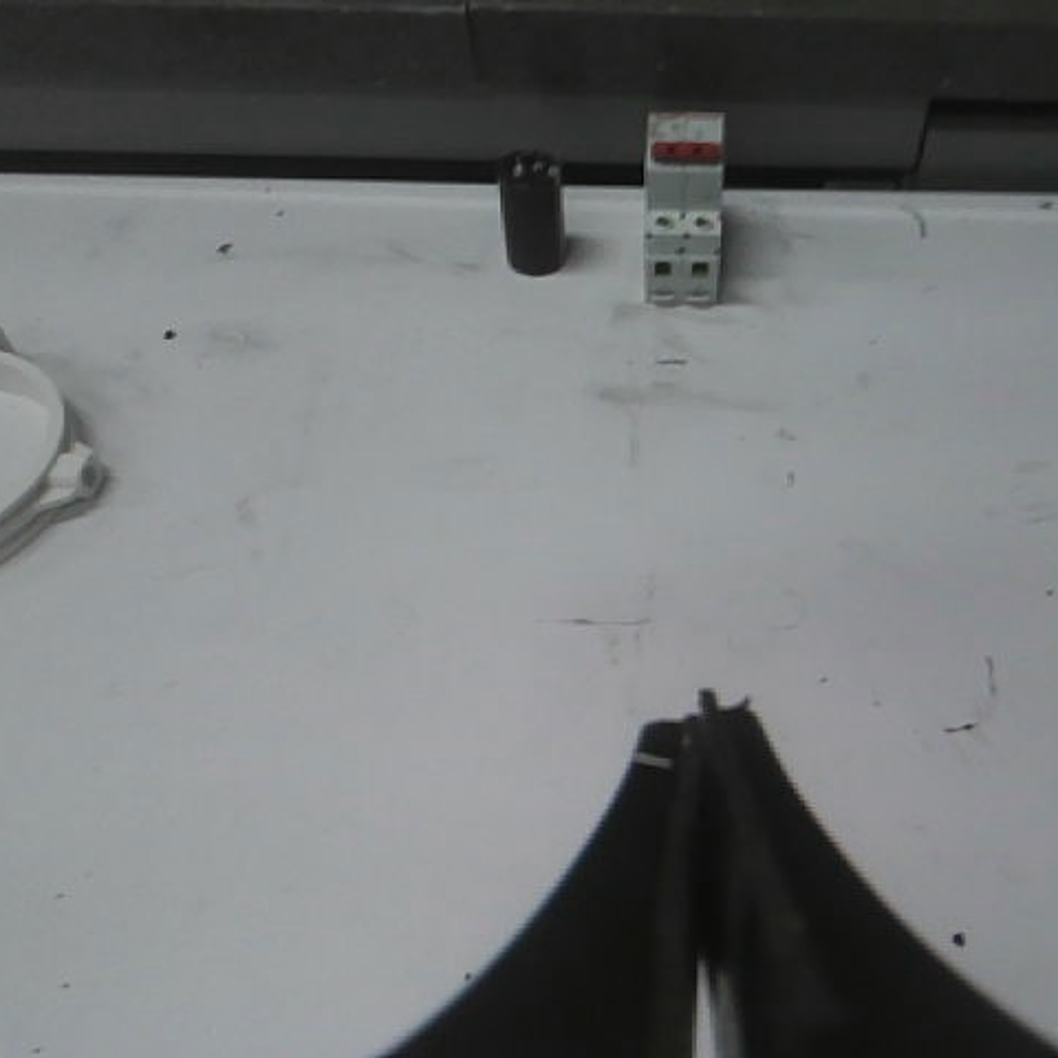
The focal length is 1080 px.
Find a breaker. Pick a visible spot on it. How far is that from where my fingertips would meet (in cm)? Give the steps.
Where the fingertips would meet: pixel (712, 801), depth ≈ 11.7 cm
Breaker: pixel (684, 164), depth ≈ 48.3 cm
Ahead = object depth − fingertip depth = 48.3 − 11.7 = 36.6 cm
Right of the fingertips ≈ -0.3 cm
Down from the fingertips ≈ -18.3 cm
Straight-line distance = √(ahead² + right² + down²) = √(36.6² + (-0.3)² + (-18.3)²) = 40.9 cm
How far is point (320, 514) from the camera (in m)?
0.441
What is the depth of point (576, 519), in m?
0.443
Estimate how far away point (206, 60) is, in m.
0.526
